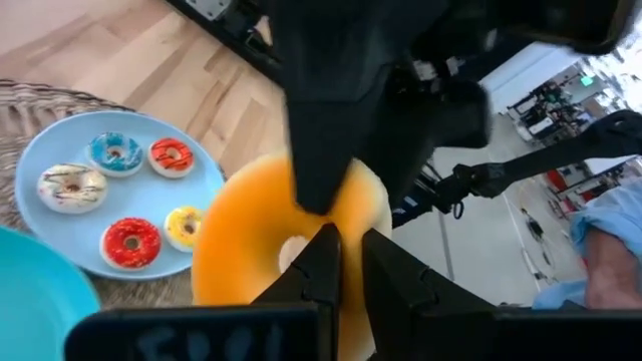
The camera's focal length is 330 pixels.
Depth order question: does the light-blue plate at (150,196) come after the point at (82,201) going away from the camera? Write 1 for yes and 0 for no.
1

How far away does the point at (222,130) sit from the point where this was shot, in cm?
46.2 cm.

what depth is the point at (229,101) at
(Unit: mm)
Estimated at 503 mm.

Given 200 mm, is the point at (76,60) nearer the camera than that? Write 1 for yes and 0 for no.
0

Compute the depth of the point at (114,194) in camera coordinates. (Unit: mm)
Close to 316 mm.

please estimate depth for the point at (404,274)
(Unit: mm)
Depth: 73 mm.

